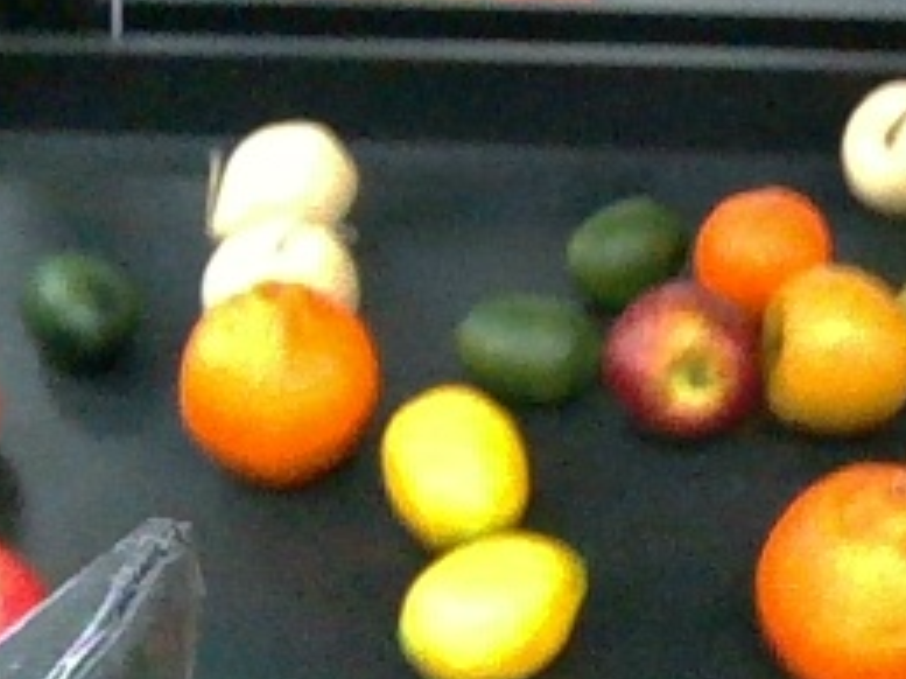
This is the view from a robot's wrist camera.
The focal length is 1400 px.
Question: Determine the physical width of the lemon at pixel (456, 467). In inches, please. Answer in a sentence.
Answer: A gripper closing on the lemon at pixel (456, 467) needs an opening of about 2.7 in.

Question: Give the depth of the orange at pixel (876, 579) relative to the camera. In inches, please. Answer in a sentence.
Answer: From where the picture was taken, the orange at pixel (876, 579) is about 22.1 in away.

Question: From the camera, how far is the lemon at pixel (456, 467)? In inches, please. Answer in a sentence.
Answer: The lemon at pixel (456, 467) lies at roughly 25.9 in from the camera.

